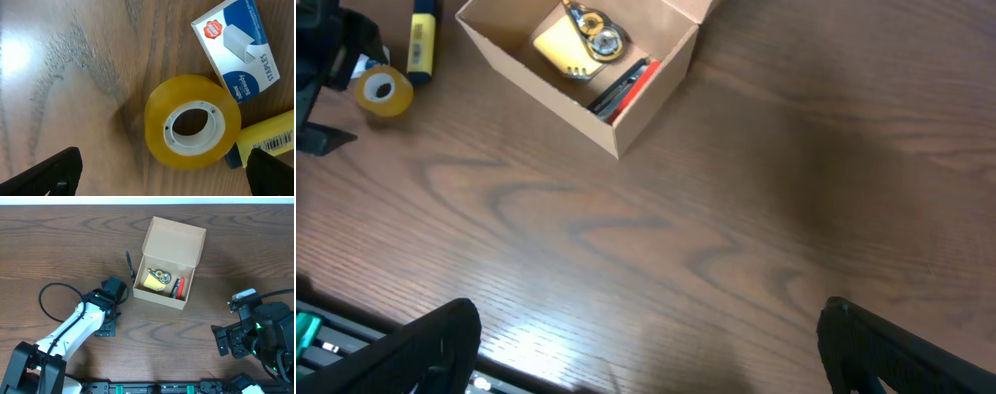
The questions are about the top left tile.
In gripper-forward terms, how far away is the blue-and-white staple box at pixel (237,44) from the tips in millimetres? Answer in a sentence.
Along the gripper's pointing direction, the blue-and-white staple box at pixel (237,44) lies ahead of the fingertips by 26 mm.

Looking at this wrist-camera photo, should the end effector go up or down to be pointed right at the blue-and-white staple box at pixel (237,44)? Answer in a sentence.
In the wrist camera frame, the gripper points at the blue-and-white staple box at pixel (237,44) by going up.

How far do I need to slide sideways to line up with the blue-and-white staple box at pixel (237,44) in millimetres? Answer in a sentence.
In the left-right direction, the blue-and-white staple box at pixel (237,44) is displaced from the claw by 39 mm to the right.

